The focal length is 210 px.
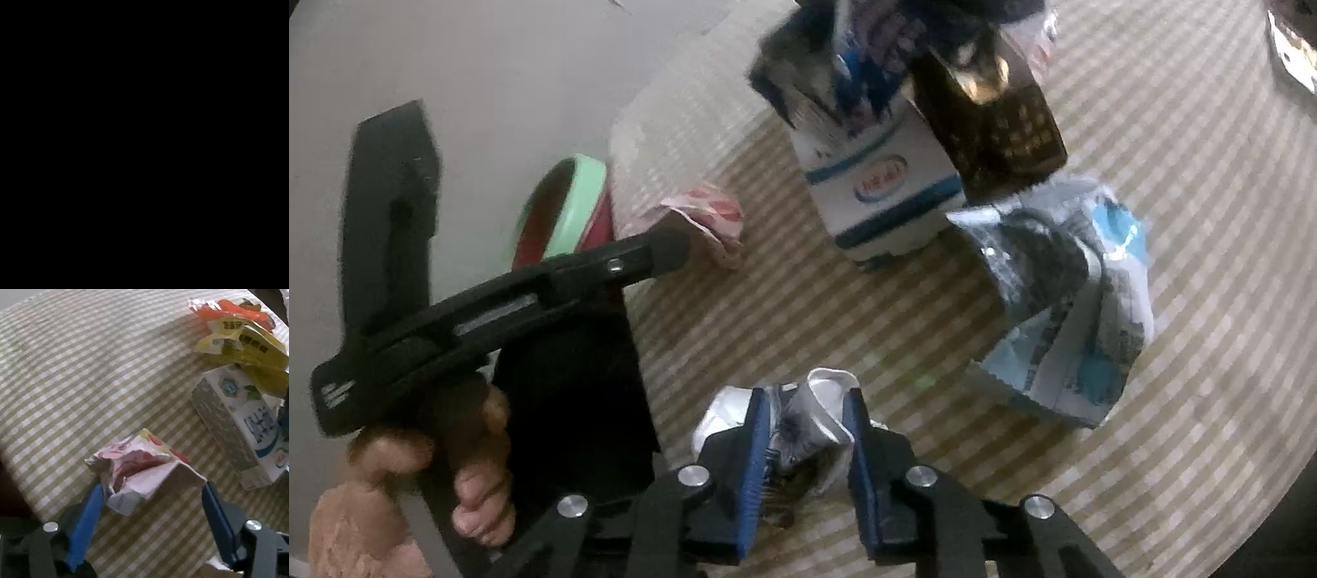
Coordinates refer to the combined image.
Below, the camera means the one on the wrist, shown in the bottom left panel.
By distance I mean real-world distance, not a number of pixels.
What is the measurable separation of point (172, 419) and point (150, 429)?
2.3 cm

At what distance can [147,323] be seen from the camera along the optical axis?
222 millimetres

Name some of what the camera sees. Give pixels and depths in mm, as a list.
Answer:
- orange wrapper [229,310]: 223 mm
- crumpled pink wrapper [138,471]: 123 mm
- milk carton [239,424]: 152 mm
- checked tablecloth [75,364]: 182 mm

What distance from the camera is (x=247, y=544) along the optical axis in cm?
6.6

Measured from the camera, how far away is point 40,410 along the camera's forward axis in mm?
159

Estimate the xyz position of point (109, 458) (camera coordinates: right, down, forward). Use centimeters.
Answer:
(-2.1, 1.5, 12.2)

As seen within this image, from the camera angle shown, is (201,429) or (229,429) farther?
(201,429)

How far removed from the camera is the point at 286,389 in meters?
0.163

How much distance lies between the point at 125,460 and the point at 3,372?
15.5 cm

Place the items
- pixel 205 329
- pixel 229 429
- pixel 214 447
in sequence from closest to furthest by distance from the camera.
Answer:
pixel 229 429
pixel 214 447
pixel 205 329

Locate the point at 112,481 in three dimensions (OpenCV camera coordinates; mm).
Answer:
(-19, 28, 118)

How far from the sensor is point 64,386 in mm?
172

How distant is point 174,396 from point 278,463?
0.375 feet

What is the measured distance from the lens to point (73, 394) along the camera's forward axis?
0.561 ft

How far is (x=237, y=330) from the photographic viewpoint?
16.3cm

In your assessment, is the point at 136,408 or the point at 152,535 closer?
the point at 152,535

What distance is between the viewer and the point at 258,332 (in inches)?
6.17

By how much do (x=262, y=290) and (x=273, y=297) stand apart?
5.06 inches
